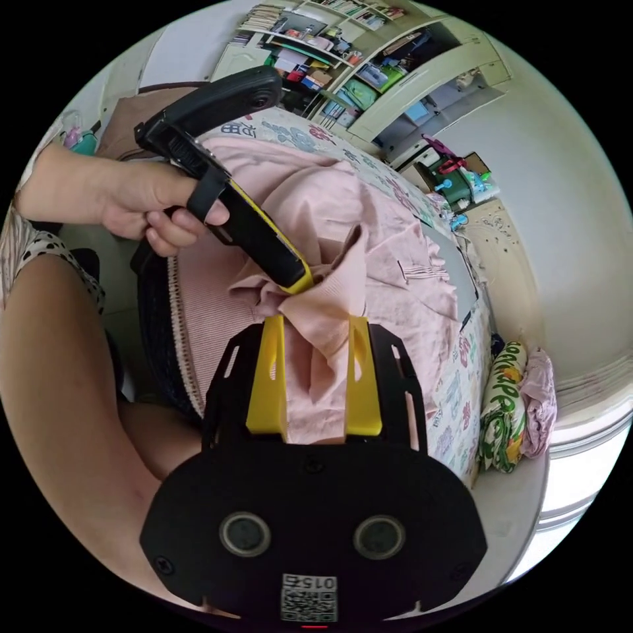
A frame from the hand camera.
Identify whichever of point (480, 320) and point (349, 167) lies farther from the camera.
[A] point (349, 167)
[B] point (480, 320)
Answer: B
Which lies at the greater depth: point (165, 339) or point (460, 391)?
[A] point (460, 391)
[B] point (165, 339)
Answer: A
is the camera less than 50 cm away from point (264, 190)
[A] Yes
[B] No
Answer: A
